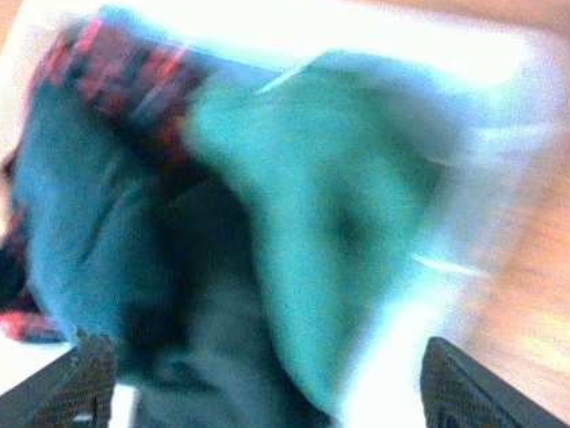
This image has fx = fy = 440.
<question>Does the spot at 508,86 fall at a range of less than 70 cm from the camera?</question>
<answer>yes</answer>
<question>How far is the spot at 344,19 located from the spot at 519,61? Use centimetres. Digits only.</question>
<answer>14.5</answer>
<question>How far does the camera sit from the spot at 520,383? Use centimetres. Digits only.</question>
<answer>27.5</answer>
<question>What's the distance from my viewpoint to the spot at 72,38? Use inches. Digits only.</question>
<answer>14.8</answer>
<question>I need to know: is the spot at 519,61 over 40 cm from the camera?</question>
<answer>no</answer>
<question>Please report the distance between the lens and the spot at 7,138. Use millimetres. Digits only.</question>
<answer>579</answer>
